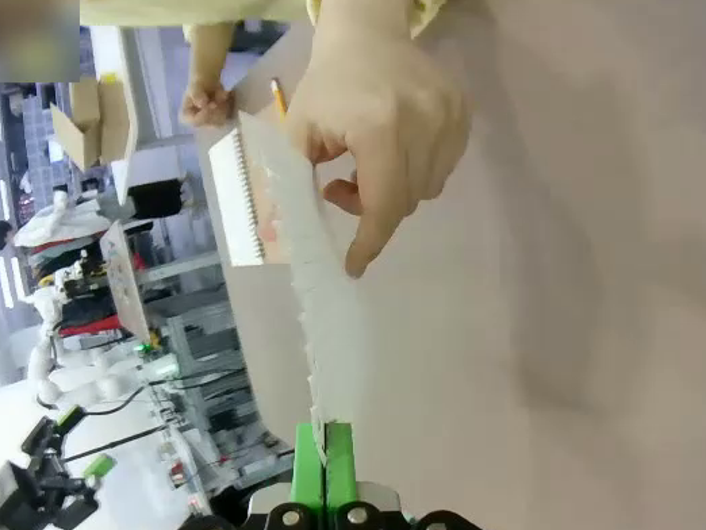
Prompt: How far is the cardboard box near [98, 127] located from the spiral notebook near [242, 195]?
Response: 1211 millimetres

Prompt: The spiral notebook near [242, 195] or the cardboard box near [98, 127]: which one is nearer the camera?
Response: the spiral notebook

